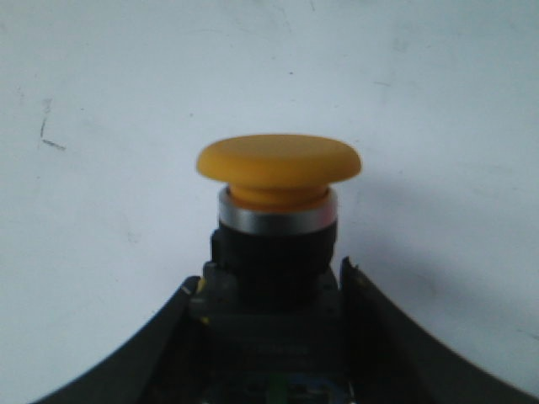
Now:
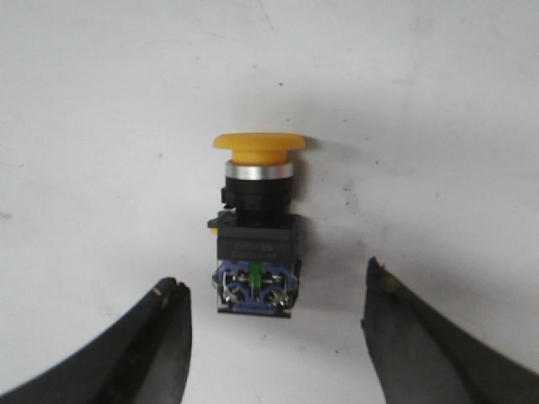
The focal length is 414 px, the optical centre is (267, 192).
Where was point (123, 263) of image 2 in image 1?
[148, 199]
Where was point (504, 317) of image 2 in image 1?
[440, 280]
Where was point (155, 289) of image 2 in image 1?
on the gripper
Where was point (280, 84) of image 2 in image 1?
[292, 75]
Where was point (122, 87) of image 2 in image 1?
[172, 64]
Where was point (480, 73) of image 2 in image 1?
[440, 87]
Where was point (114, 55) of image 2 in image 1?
[170, 39]
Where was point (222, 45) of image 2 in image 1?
[252, 42]
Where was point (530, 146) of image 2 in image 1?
[472, 146]
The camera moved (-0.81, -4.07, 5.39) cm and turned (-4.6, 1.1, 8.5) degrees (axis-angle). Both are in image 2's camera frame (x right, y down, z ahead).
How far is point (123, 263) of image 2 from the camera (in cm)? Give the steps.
In image 1: (148, 199)
Lens distortion: small
Without the rotation = (148, 199) rotated by (4.6, -1.1, -8.5) degrees = (139, 184)
Disparity in y = 184 - 263 = -79 px
Pixels from centre = 184 - 192 = -8 px
Depth = (focal length × move down - pixels from centre × move ahead) / disparity = (414 × (-4.07) - (-8) × 5.39) / (-79) = (-1684.98 - (-43.12)) / (-79) = -1641.86 / (-79) = 20.8 cm
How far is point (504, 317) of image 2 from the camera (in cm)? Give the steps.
In image 1: (440, 280)
Lens distortion: small
Without the rotation = (440, 280) rotated by (4.6, -1.1, -8.5) degrees = (437, 220)
Disparity in y = 220 - 317 = -97 px
Pixels from centre = 220 - 192 = 28 px
Depth = (focal length × move down - pixels from centre × move ahead) / disparity = (414 × (-4.07) - 28 × 5.39) / (-97) = (-1684.98 - 150.92) / (-97) = -1835.9 / (-97) = 18.9 cm
